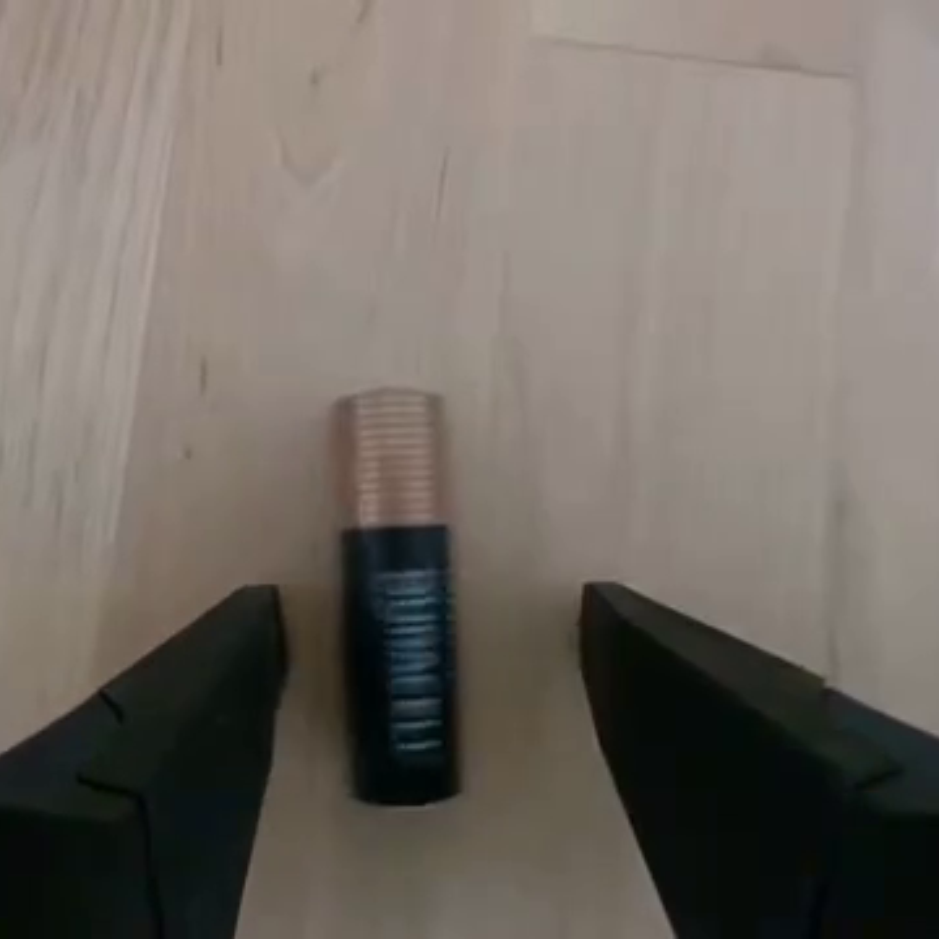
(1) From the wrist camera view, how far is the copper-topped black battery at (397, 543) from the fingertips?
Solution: 1.5 cm
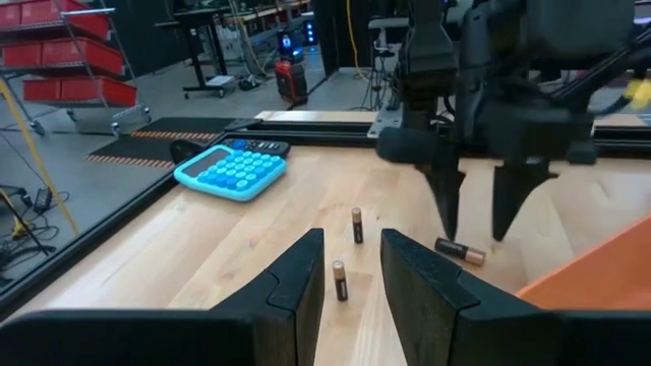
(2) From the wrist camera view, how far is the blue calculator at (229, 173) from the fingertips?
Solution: 41.4 cm
